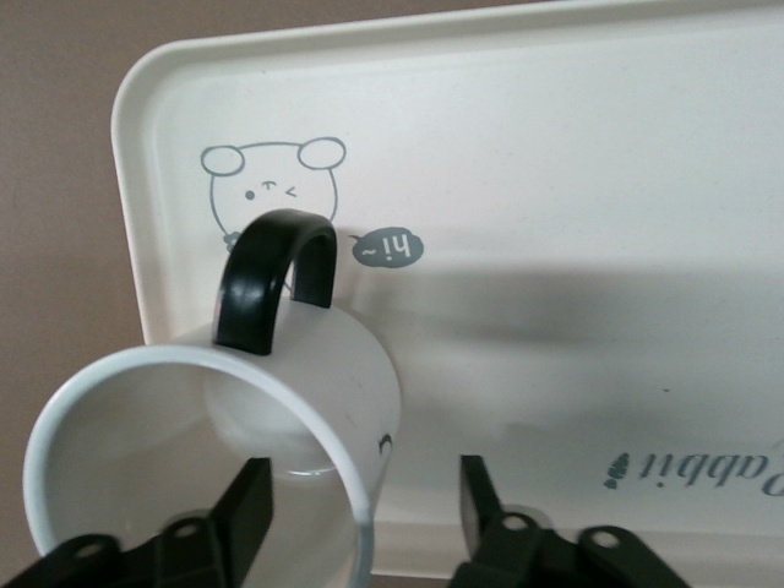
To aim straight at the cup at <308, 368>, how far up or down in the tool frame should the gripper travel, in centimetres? up 4.7
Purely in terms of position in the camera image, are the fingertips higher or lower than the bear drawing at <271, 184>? Lower.
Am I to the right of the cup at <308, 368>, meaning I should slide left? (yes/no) Yes.
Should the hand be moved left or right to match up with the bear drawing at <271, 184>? left
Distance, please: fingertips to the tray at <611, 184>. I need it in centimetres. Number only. 13.8
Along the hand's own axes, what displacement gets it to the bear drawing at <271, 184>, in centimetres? left 3.9; up 10.5; forward 3.3
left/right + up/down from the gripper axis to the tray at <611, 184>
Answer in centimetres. right 8.9; up 10.3
